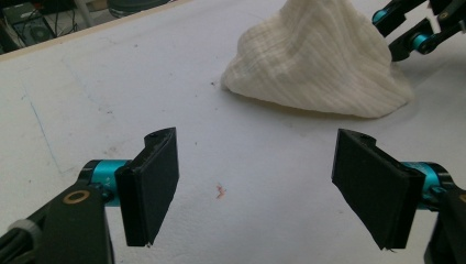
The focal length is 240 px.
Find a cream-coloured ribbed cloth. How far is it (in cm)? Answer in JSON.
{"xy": [311, 63], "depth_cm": 21.8}
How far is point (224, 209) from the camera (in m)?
0.173
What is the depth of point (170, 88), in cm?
27.4
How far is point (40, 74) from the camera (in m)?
0.305
